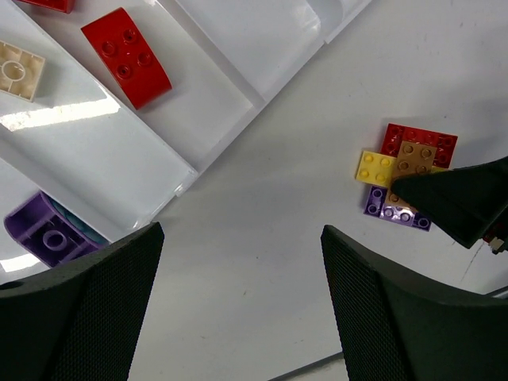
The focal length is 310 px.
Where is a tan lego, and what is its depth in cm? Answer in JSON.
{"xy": [17, 69], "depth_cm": 20.5}
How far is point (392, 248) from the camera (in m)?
0.355
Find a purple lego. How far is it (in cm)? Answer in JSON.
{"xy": [48, 233], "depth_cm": 21.5}
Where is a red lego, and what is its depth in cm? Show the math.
Pixel: (127, 58)
Endpoints: (109, 69), (147, 44)
Apparent span = √((147 - 109)² + (69 - 44)²) = 45 px
Real span ≈ 3.1 cm
Distance = focal length × real span / apparent span = 310 × 3.1 / 45 = 21.4 cm
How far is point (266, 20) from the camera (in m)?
0.268
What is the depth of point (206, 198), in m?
0.282
